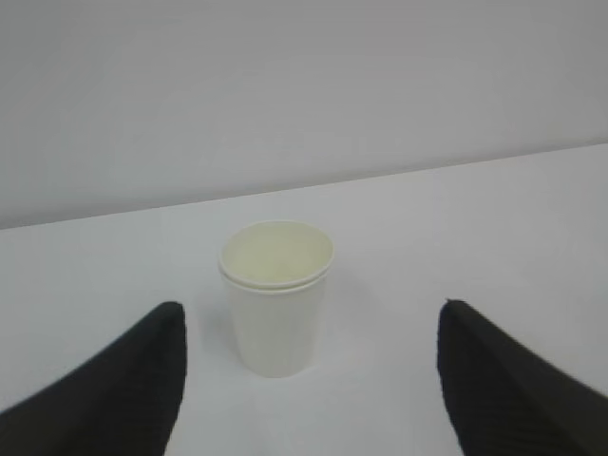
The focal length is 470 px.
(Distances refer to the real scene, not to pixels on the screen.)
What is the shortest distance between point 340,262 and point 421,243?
86mm

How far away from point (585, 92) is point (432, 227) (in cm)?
35.0

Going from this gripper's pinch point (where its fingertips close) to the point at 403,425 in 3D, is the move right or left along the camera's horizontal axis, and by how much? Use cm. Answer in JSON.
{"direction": "right", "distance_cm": 5.7}

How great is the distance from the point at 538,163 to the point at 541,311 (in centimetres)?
30.8

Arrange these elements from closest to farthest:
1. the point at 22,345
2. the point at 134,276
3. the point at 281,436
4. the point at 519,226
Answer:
1. the point at 281,436
2. the point at 22,345
3. the point at 134,276
4. the point at 519,226

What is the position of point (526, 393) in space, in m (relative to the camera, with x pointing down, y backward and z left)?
(0.029, -0.077, -0.036)

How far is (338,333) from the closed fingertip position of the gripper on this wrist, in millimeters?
238

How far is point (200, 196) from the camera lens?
55.3 centimetres

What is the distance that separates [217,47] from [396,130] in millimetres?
243

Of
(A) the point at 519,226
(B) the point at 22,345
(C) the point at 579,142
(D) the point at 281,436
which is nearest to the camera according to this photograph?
(D) the point at 281,436

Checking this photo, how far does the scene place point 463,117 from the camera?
23.80 inches

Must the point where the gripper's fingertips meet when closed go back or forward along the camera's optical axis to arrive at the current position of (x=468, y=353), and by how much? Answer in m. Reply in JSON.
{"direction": "back", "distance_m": 0.022}

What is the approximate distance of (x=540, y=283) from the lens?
0.402 metres

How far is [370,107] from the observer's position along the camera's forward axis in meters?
0.556

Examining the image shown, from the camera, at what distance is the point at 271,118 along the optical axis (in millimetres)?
525

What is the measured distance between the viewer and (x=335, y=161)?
22.94 inches

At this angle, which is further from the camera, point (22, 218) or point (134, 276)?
point (22, 218)

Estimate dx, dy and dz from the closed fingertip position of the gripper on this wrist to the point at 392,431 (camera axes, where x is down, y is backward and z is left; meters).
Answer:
(0.099, -0.159, -0.050)

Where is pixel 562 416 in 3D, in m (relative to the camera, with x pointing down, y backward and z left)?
(0.030, -0.070, -0.038)

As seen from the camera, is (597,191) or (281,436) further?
(597,191)

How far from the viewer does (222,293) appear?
1.273 ft

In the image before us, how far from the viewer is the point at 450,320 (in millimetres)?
109

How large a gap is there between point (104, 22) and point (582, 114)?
0.622m

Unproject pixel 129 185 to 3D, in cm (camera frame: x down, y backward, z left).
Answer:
(-3.0, -52.0, 19.3)

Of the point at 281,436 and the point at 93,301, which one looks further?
the point at 93,301

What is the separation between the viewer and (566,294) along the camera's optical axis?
39.0cm

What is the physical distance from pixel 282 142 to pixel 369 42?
145mm
